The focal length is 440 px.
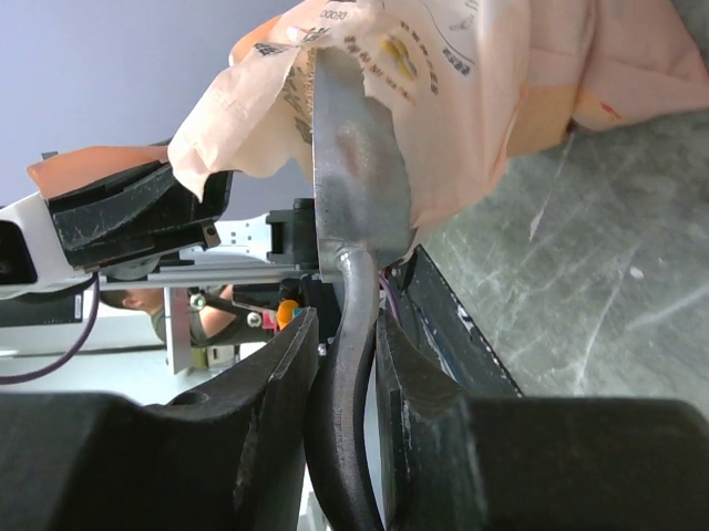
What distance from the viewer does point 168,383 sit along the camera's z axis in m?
3.090

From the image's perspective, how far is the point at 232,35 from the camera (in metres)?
0.670

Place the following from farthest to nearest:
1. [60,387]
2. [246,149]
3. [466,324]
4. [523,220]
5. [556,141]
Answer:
[60,387], [466,324], [523,220], [556,141], [246,149]

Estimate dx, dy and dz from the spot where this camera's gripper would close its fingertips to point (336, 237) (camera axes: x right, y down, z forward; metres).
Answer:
(-0.004, -0.027, 0.000)

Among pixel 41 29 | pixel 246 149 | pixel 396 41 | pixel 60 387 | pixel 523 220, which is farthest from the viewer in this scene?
pixel 60 387

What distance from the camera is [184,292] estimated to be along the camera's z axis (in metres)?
1.048

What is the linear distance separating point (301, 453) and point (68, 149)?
0.781 meters

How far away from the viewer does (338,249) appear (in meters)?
0.151

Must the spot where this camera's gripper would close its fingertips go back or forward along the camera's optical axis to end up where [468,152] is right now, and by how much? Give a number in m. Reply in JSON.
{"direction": "forward", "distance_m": 0.025}

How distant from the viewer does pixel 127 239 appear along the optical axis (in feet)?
0.920

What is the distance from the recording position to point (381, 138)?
0.151 meters

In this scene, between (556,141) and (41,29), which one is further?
(41,29)

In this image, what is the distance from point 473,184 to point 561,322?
16.1 centimetres

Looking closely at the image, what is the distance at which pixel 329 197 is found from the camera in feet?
0.478

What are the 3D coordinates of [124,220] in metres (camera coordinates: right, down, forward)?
(-0.146, -0.026, 0.264)

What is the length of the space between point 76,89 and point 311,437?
0.756 metres

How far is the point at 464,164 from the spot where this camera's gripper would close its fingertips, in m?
0.078

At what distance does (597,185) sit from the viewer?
0.848ft

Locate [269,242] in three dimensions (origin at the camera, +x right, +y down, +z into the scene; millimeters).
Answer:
(-117, -26, 548)

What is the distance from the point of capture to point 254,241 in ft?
1.831

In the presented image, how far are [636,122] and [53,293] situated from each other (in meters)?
0.404

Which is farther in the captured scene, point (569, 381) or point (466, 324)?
point (466, 324)

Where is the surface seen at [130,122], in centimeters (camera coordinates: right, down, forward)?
(-37.7, -22.9, 69.8)

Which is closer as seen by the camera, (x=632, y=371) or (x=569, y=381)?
(x=632, y=371)

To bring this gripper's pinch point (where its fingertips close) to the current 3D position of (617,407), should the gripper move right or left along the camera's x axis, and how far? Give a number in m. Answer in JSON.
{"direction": "right", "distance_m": 0.025}

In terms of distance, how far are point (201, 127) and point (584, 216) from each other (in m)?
0.226

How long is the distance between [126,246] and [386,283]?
1.108 feet
